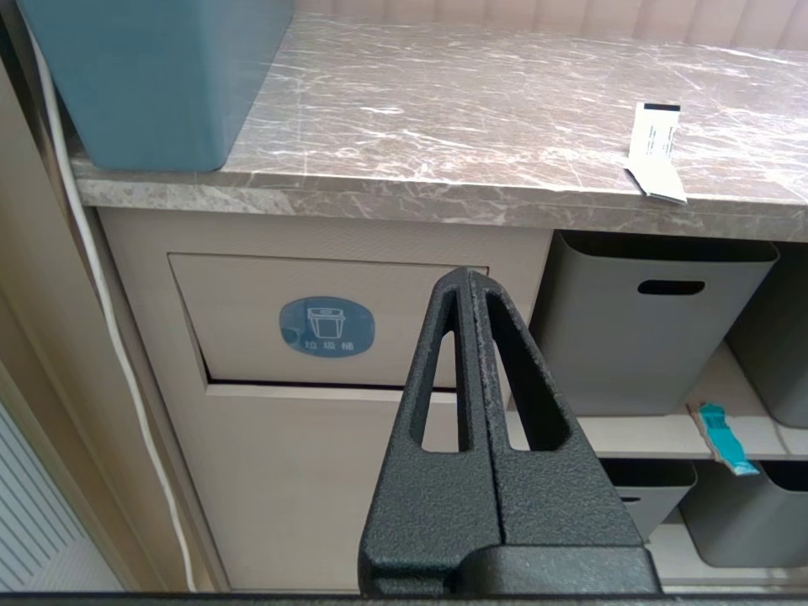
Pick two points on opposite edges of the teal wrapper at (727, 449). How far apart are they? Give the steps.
Actual size ≈ 11.7 cm
Endpoints: (702, 404), (743, 476)
Size in the image = √((743 - 702)² + (476 - 404)²) = 83 px
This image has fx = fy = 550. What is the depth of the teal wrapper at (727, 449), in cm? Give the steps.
Depth = focal length · actual size / size in the image = 550 · 11.7 / 83 = 77.5 cm
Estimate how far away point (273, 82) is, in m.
0.58
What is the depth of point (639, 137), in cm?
48.7
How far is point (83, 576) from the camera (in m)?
0.66
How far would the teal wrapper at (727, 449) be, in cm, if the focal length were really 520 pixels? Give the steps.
Depth = focal length · actual size / size in the image = 520 · 11.7 / 83 = 73.3 cm
